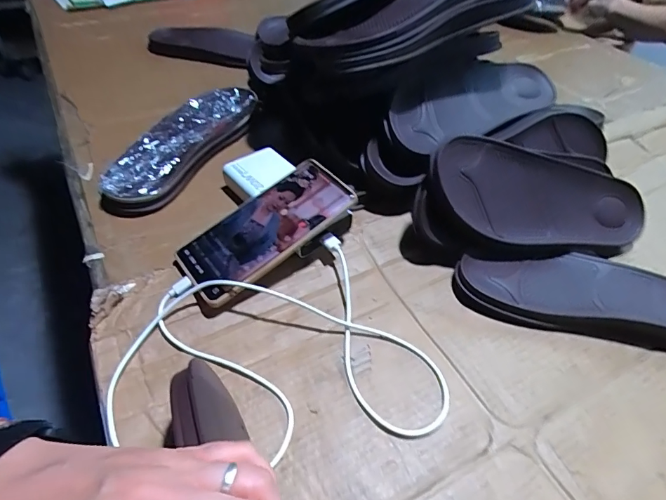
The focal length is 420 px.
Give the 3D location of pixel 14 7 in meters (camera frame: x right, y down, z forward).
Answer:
(-1.243, -0.946, 1.635)

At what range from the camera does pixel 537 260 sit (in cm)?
42.4

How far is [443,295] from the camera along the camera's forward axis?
15.69 inches

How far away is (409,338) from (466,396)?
65 millimetres

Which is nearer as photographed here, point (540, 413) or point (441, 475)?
point (441, 475)

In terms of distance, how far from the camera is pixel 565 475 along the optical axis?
293mm

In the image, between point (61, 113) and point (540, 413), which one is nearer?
point (540, 413)

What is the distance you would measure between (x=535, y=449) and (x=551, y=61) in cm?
73.0

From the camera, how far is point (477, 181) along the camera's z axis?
40.1 centimetres

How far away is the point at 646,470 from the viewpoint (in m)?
0.301

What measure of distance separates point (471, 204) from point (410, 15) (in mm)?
185

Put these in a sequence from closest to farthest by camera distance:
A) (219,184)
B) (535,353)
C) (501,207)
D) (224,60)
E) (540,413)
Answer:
(540,413) → (535,353) → (501,207) → (219,184) → (224,60)

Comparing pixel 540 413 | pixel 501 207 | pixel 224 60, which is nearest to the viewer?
pixel 540 413

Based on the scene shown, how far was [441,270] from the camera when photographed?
424mm

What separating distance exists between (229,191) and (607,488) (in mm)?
426

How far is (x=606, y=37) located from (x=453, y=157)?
94.9 centimetres

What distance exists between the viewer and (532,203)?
417 millimetres

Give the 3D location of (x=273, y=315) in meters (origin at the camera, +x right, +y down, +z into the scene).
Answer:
(-0.053, 0.058, 0.372)

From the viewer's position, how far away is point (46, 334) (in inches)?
52.57

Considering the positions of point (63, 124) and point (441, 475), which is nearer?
point (441, 475)

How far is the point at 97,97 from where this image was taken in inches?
37.37

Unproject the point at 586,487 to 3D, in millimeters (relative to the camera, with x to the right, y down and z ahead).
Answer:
(174, 163, 288)

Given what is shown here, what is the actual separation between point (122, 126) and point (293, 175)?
782mm
